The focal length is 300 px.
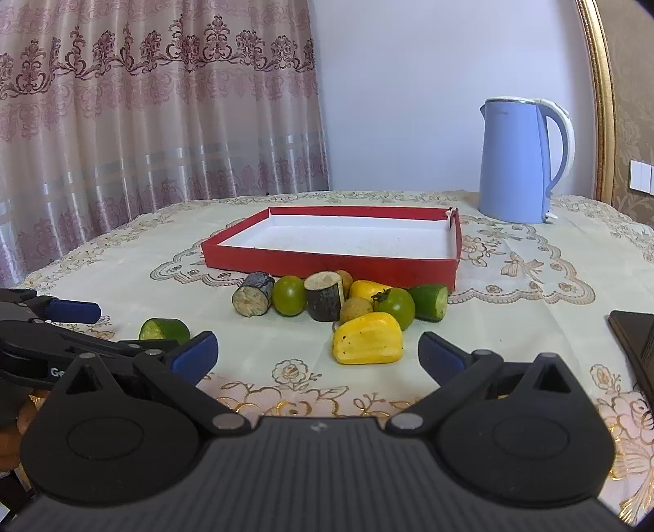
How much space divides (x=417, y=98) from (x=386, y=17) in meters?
0.418

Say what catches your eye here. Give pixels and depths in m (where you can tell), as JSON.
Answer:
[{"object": "small brown round fruit", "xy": [354, 309]}, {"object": "green tomato", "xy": [395, 306], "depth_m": 0.228}, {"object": "round green fruit", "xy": [289, 296], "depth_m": 0.270}, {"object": "patterned curtain", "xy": [143, 122], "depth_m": 0.888}, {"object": "shallow red box", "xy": [327, 264]}, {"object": "blue kettle", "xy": [516, 163], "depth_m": 0.437}]

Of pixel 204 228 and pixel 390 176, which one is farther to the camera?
pixel 390 176

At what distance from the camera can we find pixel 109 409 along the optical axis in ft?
0.168

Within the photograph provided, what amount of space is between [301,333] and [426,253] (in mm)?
203

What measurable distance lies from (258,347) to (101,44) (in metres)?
1.148

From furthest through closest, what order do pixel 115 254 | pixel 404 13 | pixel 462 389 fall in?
pixel 404 13 > pixel 115 254 > pixel 462 389

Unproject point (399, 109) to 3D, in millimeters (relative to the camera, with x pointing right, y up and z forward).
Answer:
(351, 647, 1166)

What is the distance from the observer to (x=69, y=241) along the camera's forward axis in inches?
29.17

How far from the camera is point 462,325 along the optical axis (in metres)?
0.234

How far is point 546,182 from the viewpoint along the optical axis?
0.424 m

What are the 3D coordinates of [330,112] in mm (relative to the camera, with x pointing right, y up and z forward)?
(62, 722, 1380)

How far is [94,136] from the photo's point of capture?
74.5 centimetres

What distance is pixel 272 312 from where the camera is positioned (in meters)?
0.287

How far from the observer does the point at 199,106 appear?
1.039 meters

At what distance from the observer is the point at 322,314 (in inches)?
10.32

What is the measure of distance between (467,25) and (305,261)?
117.5cm

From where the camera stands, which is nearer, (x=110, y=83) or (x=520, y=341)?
(x=520, y=341)
